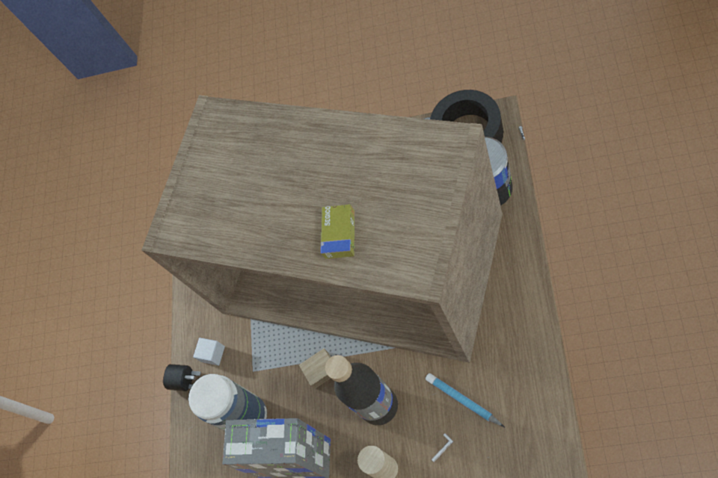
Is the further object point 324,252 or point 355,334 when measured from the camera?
point 355,334

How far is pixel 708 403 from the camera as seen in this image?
1.861 m

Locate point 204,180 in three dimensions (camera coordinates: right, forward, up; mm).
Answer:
(-212, 1148, 81)

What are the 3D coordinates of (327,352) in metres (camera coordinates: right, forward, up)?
(-0.048, 1.304, -0.177)

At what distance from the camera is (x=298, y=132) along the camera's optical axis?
3.739ft

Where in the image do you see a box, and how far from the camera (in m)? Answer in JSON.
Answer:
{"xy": [276, 448], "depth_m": 1.099}

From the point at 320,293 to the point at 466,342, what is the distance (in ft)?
0.860

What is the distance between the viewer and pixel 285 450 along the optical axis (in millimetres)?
1095

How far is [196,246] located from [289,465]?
1.037ft

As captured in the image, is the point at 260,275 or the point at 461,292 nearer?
the point at 461,292

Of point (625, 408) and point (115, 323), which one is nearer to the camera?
point (625, 408)

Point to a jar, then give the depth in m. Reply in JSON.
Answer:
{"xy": [224, 401], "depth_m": 1.159}

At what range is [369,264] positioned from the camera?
3.400 ft

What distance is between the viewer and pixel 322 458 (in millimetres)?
1204

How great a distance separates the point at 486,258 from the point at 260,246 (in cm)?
35.7

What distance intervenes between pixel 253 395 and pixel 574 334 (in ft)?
3.284

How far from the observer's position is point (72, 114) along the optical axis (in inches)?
104.92

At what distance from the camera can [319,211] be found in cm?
108.3

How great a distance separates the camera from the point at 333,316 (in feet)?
4.301
